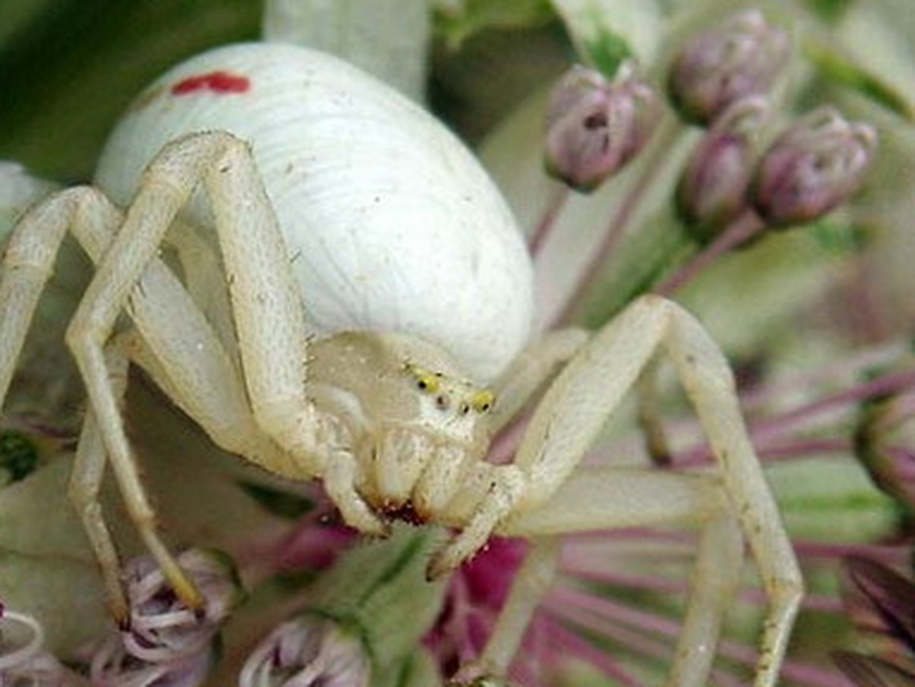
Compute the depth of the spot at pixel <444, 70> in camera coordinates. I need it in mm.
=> About 83 mm from the camera.
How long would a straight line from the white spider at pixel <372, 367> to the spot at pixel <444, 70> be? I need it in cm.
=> Roughly 1.6 cm in a straight line.
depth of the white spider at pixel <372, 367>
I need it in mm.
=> It's about 68 mm away.
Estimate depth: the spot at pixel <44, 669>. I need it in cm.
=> Close to 6.8 cm.
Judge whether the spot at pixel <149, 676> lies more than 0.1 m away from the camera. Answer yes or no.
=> No
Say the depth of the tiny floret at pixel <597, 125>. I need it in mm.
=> The depth is 74 mm.
